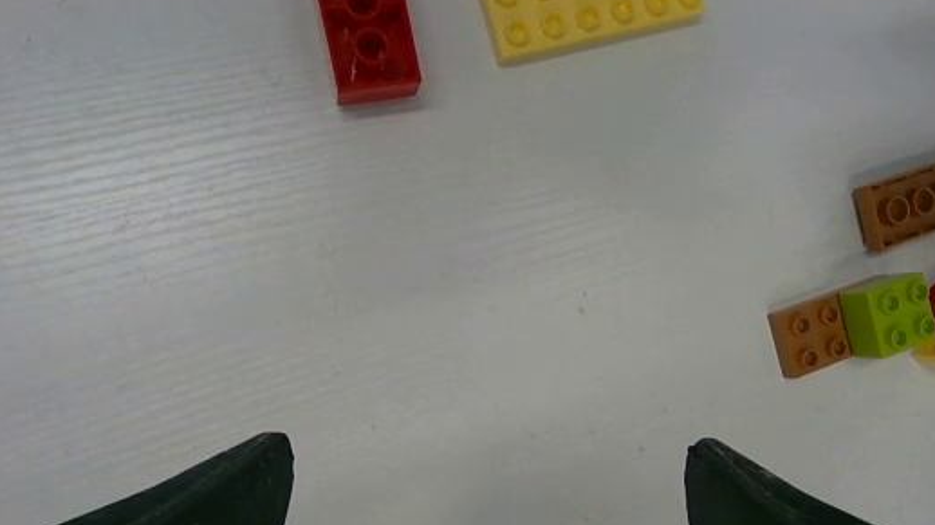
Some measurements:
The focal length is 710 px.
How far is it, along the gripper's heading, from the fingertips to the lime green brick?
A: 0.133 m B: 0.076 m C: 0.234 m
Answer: A
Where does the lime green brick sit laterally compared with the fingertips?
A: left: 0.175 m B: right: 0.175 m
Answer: B
